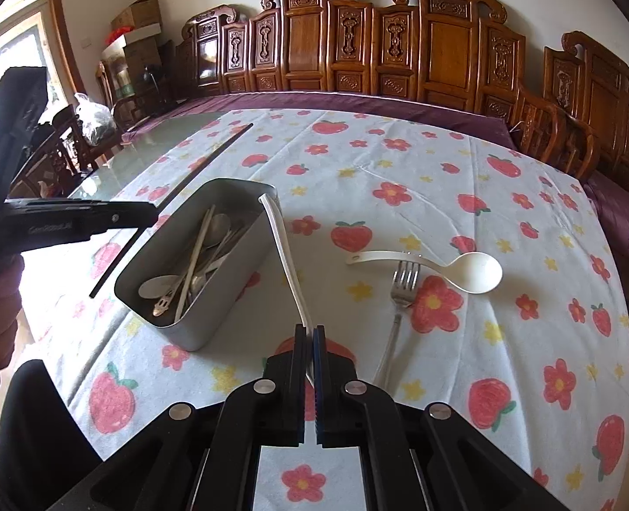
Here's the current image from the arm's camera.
z offset the spot at pixel (438,72) from the tray @ (223,305) (centimeters)	63.0
the spot at pixel (199,268) to the metal fork @ (400,296) dist (centimeters)	22.8
proximity winner the strawberry tablecloth @ (508,344) vs the spot at pixel (391,108)	strawberry tablecloth @ (508,344)
the spot at pixel (199,268) observed depth (centimeters)	29.8
